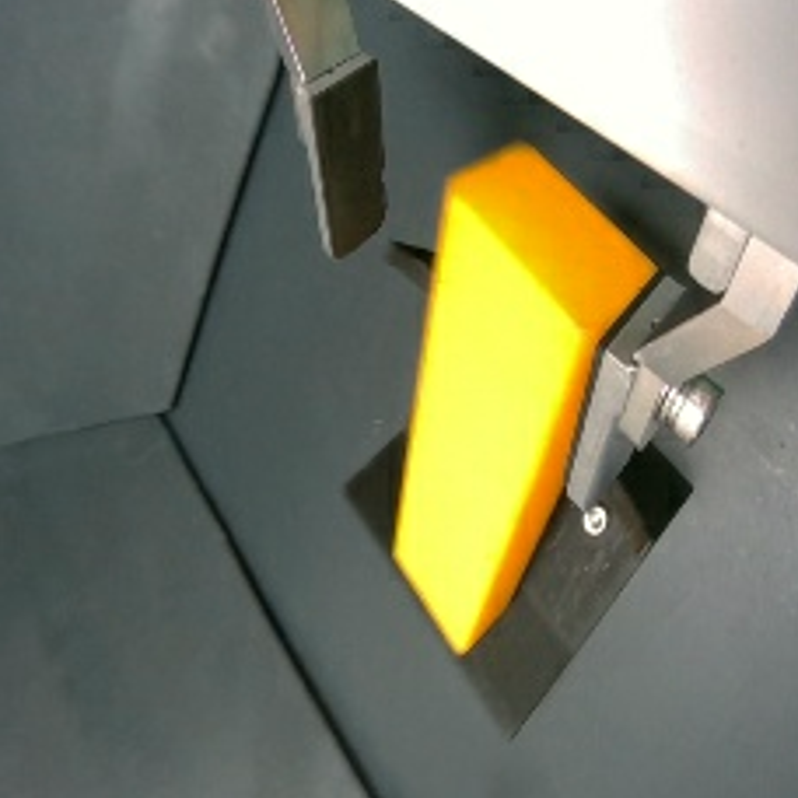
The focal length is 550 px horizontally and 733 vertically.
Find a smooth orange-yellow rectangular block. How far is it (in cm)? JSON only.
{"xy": [530, 278], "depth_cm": 12.9}
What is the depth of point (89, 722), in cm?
34.5
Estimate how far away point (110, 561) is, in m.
0.382
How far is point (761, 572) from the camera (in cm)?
20.9
